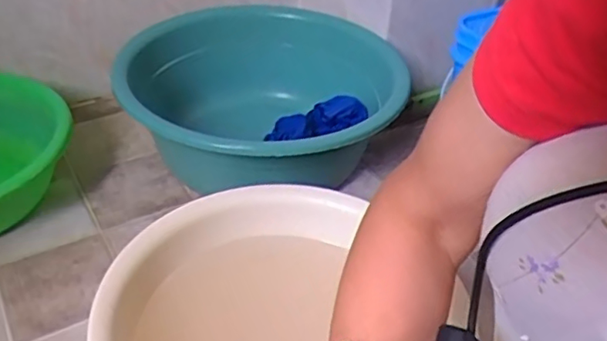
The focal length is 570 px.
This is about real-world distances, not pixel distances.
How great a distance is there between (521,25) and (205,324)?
0.555 meters

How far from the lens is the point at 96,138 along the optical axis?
1042 mm

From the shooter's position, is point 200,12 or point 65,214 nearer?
point 65,214

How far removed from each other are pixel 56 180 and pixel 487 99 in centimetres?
83.3

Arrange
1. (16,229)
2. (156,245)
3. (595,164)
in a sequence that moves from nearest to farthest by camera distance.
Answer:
(595,164)
(156,245)
(16,229)

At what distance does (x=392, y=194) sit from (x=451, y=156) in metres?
0.071

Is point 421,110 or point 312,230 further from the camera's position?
point 421,110

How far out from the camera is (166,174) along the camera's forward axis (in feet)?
3.161

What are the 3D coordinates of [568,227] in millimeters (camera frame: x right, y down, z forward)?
(117, 26, 257)

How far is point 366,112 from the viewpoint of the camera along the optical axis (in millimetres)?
977

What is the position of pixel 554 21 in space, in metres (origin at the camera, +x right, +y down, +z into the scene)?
(0.112, -0.066, 0.259)

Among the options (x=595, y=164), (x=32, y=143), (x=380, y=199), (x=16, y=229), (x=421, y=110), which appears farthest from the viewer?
(x=421, y=110)

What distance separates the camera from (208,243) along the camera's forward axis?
706 mm

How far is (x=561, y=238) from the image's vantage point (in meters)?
0.259

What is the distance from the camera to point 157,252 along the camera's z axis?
26.01 inches

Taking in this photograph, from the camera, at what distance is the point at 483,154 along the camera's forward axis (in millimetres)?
310

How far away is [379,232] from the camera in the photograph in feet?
1.269

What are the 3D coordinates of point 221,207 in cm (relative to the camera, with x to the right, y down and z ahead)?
(-10.3, 4.7, 71.4)

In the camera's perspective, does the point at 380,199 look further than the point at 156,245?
No

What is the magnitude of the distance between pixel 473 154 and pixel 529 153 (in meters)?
0.030

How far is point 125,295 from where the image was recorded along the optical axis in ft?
2.094

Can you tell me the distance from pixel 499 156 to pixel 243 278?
484 millimetres

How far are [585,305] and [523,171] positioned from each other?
68mm
